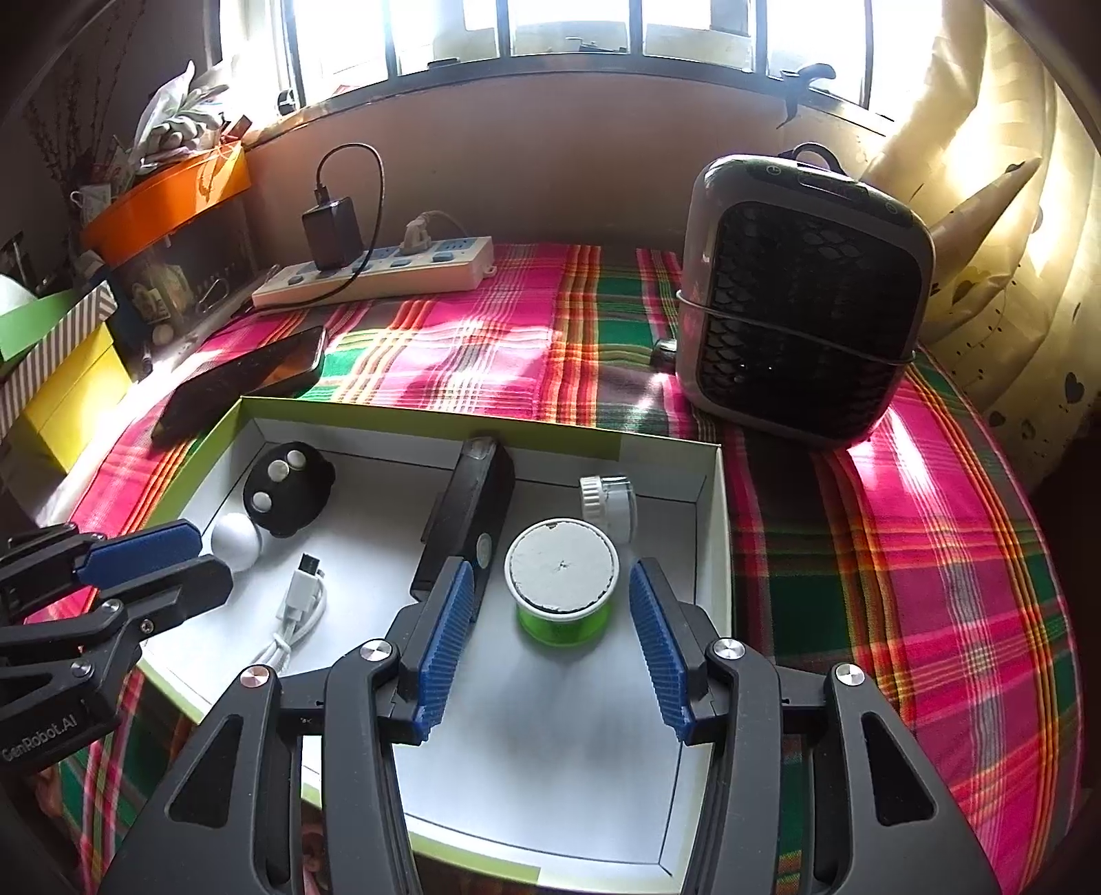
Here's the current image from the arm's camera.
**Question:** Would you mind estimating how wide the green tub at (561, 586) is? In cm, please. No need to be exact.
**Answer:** 3 cm

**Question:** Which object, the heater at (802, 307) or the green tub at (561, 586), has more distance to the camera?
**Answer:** the heater

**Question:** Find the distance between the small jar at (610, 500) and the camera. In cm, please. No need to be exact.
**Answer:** 14 cm

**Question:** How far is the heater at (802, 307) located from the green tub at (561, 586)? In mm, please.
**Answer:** 143 mm

